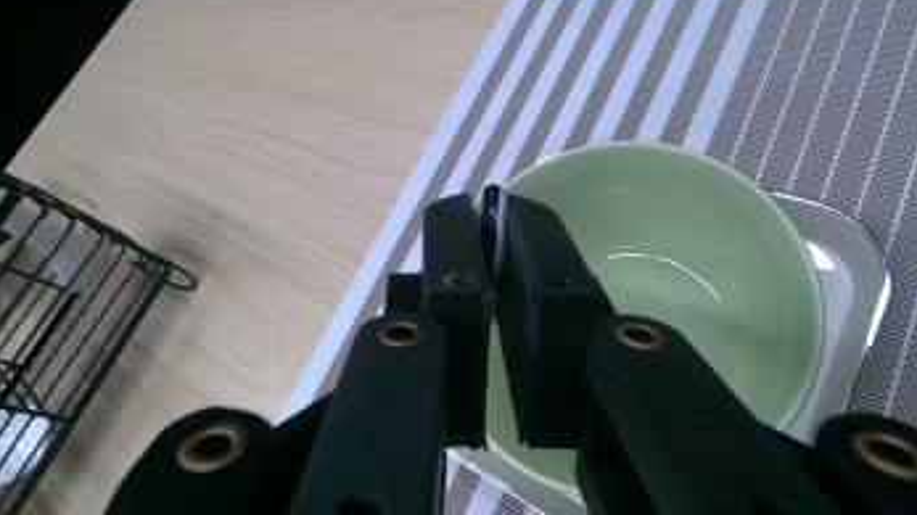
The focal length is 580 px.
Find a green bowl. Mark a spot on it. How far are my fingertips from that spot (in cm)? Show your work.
Where the fingertips would meet: pixel (473, 231), depth ≈ 11.2 cm
Green bowl: pixel (685, 239), depth ≈ 22.4 cm
Forward = object depth − fingertip depth = 22.4 − 11.2 = 11.2 cm
Right of the fingertips ≈ 9.2 cm
Down from the fingertips ≈ 1.0 cm
Straight-line distance = √(forward² + right² + down²) = √(11.2² + 9.2² + 1.0²) = 14.5 cm
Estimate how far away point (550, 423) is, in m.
0.077
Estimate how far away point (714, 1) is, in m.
0.307
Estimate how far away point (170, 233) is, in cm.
42.7
